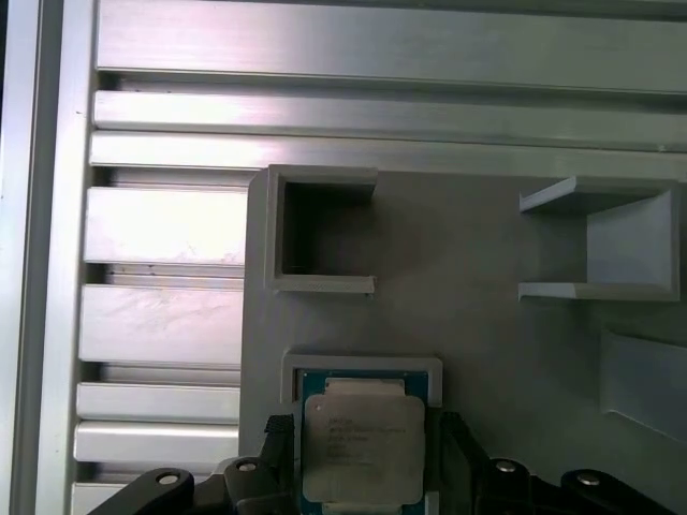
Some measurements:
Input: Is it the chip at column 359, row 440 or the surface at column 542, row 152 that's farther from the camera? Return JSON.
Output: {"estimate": "surface at column 542, row 152"}
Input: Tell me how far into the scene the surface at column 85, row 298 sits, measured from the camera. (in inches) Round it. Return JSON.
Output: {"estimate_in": 7}
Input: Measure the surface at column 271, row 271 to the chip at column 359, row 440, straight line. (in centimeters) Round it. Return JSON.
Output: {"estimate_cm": 7}
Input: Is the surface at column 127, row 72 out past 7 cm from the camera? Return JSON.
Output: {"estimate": true}
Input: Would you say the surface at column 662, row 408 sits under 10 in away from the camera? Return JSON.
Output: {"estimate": true}
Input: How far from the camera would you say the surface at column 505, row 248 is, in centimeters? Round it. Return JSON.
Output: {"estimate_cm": 17}
